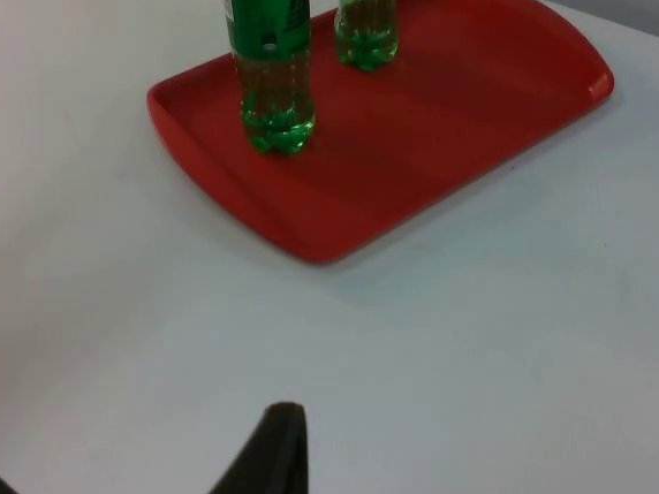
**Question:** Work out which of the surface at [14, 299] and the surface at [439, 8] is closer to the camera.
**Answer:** Pretty sure it's the surface at [14, 299].

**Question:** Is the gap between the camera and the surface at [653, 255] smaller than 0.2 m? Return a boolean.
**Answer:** false

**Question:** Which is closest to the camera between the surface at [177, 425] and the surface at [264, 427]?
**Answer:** The closer one is the surface at [264, 427].

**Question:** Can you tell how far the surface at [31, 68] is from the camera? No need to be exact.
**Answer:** About 0.68 m.

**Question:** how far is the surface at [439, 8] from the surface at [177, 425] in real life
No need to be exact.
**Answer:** It comes to 0.51 m.

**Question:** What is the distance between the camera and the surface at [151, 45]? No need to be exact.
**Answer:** It's 0.70 m away.

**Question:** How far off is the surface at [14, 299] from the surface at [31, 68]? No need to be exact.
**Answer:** Just about 0.28 m.

